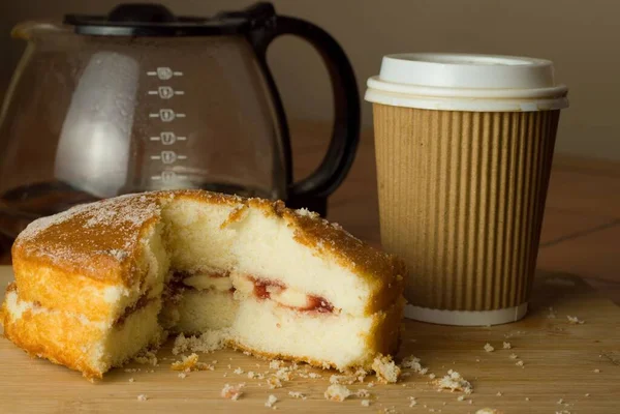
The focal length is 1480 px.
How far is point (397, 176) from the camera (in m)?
0.617
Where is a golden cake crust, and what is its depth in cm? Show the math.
Pixel: (130, 217)
Edge pixels: (12, 248), (403, 264)
Size in pixels = sqrt((403 - 12)^2 + (264 - 248)^2) = 391 px
Real size: about 15.0 cm
Distance = focal length * real size / size in pixels = 1480 * 15.0 / 391 = 56.8 cm
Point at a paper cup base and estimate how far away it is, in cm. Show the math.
Pixel: (466, 316)
Edge pixels: (405, 316), (524, 315)
Size in pixels = sqrt((524 - 405)^2 + (316 - 315)^2) = 119 px
Real size: about 4.9 cm
Distance = focal length * real size / size in pixels = 1480 * 4.9 / 119 = 60.9 cm
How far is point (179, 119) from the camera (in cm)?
67.2
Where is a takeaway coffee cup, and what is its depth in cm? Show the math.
Pixel: (465, 178)
Edge pixels: (463, 56), (467, 323)
Size in pixels = sqrt((467 - 463)^2 + (323 - 56)^2) = 267 px
Real size: about 10.9 cm
Distance = focal length * real size / size in pixels = 1480 * 10.9 / 267 = 60.4 cm
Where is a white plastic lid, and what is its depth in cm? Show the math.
Pixel: (466, 82)
Edge pixels: (369, 80), (565, 86)
Size in pixels = sqrt((565 - 369)^2 + (86 - 80)^2) = 196 px
Real size: about 7.8 cm
Distance = focal length * real size / size in pixels = 1480 * 7.8 / 196 = 58.9 cm
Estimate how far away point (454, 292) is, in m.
0.615
